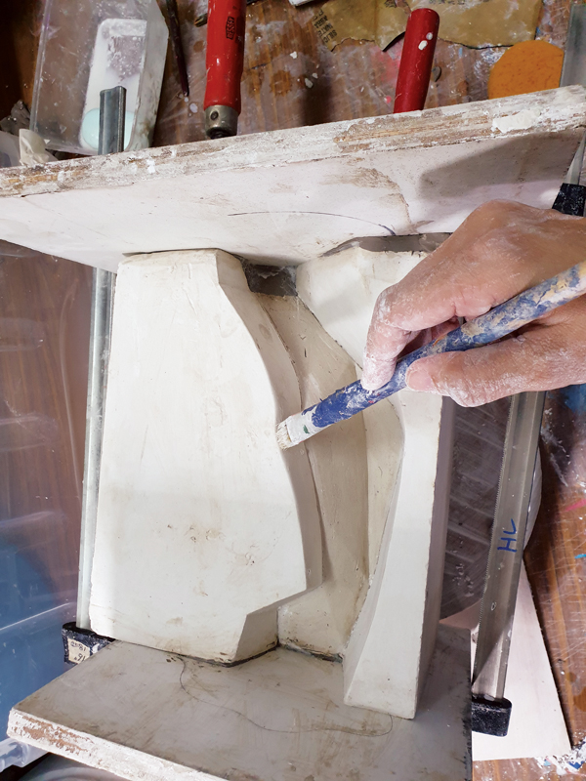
Question: What does the plaster chunk at x=198, y=465 measure across? (in mm) Number only.
Answer: 132

Question: How wide is the black rubber foot at x=81, y=642 from the gripper's point of view? (in mm) Number only.
Answer: 36

Question: Please tell me how long the plaster mold section at x=391, y=503 is. (in mm) Number only.
Answer: 287

Question: Give an estimate of the overall length of the metal bar at x=100, y=360. (in mm) Number only.
Answer: 426

